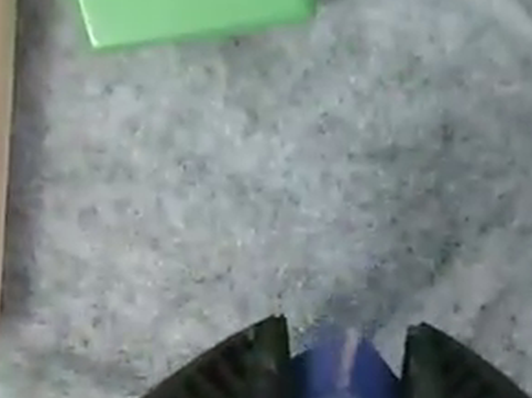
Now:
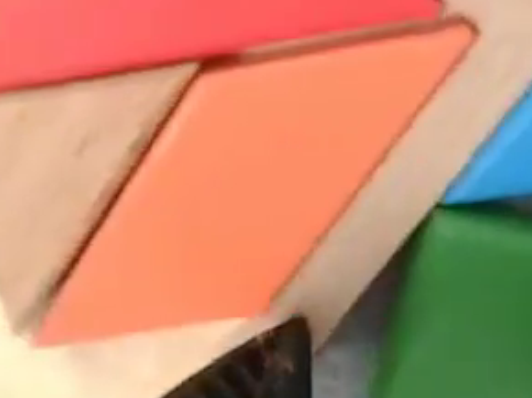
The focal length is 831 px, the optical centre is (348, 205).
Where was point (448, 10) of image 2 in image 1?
out of view
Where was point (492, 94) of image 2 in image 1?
out of view
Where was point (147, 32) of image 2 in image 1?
out of view
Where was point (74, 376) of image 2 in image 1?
out of view
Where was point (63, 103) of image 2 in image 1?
out of view
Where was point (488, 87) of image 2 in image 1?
out of view
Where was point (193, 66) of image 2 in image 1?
out of view
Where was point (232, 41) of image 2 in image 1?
out of view
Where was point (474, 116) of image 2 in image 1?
out of view
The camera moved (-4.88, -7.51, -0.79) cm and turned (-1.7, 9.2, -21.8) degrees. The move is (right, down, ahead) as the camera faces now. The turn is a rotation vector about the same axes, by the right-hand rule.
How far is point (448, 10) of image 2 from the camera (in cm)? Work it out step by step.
In image 1: out of view, so can't triangulate
Estimated depth ≈ 10.3 cm
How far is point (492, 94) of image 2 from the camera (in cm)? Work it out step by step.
In image 1: out of view, so can't triangulate
Estimated depth ≈ 10.6 cm
